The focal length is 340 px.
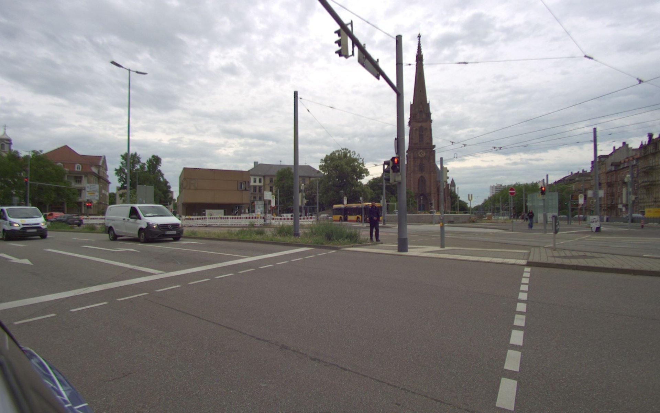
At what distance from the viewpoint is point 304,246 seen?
1308 cm

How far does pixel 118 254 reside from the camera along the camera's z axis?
39.1 ft

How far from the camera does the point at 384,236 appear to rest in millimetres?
19918

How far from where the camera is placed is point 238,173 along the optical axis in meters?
50.0

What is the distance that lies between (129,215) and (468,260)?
15.8m

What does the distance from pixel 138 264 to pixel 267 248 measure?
4604 mm

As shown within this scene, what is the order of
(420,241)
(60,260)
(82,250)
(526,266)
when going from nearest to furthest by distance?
(526,266) < (60,260) < (82,250) < (420,241)

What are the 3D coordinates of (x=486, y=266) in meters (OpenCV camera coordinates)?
(3.87, 1.41, 8.19)

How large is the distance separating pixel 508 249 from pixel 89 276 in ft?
40.4

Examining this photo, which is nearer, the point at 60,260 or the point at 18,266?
the point at 18,266

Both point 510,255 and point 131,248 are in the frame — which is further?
point 131,248

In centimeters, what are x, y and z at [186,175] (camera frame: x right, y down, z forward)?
(-1902, -404, 4694)

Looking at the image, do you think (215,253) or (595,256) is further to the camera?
(215,253)

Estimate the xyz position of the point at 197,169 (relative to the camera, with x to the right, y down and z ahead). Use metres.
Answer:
(-17.67, -4.82, 47.63)

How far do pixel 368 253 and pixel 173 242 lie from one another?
10154 mm

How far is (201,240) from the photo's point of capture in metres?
17.0

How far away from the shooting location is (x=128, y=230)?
1710 centimetres

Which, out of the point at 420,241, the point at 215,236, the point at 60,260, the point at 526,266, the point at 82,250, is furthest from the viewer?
the point at 215,236

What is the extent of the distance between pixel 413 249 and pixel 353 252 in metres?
2.18

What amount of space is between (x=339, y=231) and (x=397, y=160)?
15.0 feet

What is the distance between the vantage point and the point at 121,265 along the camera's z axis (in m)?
9.32

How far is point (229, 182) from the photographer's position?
4947cm

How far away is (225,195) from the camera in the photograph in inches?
1934
